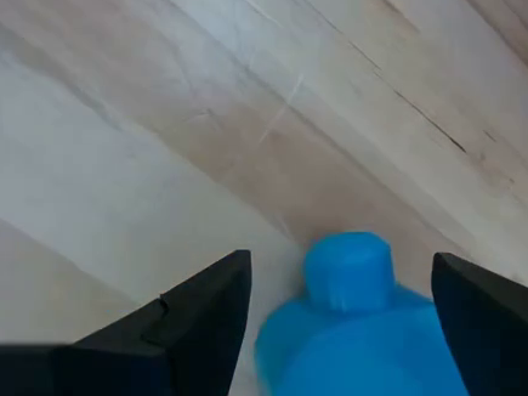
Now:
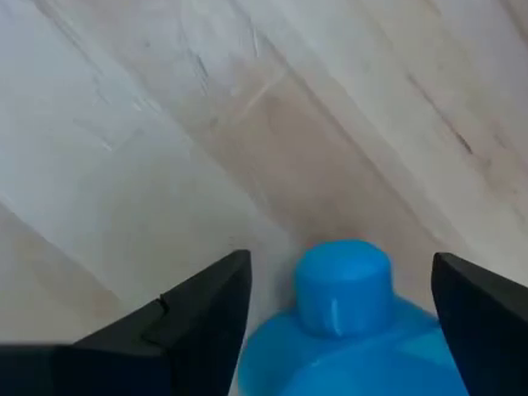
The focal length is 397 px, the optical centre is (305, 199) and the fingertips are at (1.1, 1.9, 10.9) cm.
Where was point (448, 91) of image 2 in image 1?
[435, 99]
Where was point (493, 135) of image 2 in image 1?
[484, 132]
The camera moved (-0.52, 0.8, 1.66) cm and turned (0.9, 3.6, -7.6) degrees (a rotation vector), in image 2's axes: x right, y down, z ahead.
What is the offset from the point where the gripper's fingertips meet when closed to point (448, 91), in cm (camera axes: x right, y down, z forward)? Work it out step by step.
Match in image 1: (435, 99)
Lens distortion: small
With the camera's turn undone = (435, 99) rotated by (-0.9, -3.6, 7.6) degrees = (419, 123)
Parallax in y = 123 - 91 = 32 px
Pixels from centre = 123 - 199 = -76 px
Depth = (focal length * move down - pixels from centre * move ahead) / parallax = (397 * 0.8 - (-76) * 1.66) / 32 = (317.6 - (-126.16)) / 32 = 443.76 / 32 = 13.9 cm
Right of the camera = (x - centre x) * depth / focal length = (448 - 305) * 13.9 / 397 = 5.0 cm
Down from the camera = (y - centre y) * depth / focal length = (91 - 199) * 13.9 / 397 = -3.8 cm
From the fingertips = (right, down, depth) - fingertips = (5.0, -3.8, 13.9) - (1.1, 1.9, 10.9) = (3.9, -5.7, 3.0) cm
Is that point where the fingertips would close? no
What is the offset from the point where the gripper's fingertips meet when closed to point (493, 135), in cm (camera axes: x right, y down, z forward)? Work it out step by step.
Match in image 1: (484, 132)
Lens distortion: small
With the camera's turn undone = (484, 132) rotated by (-0.9, -3.6, 7.6) degrees = (461, 162)
Parallax in x = 461 - 493 = -32 px
Pixels from centre = 461 - 305 = 156 px
Depth = (focal length * move right - pixels from centre * move ahead) / parallax = (397 * (-0.52) - 156 * 1.66) / (-32) = (-206.44 - 258.96) / (-32) = -465.4 / (-32) = 14.5 cm
Right of the camera = (x - centre x) * depth / focal length = (493 - 305) * 14.5 / 397 = 6.9 cm
Down from the camera = (y - centre y) * depth / focal length = (135 - 199) * 14.5 / 397 = -2.3 cm
From the fingertips = (right, down, depth) - fingertips = (6.9, -2.3, 14.5) - (1.1, 1.9, 10.9) = (5.8, -4.2, 3.6) cm
Is that point where the fingertips would close? no
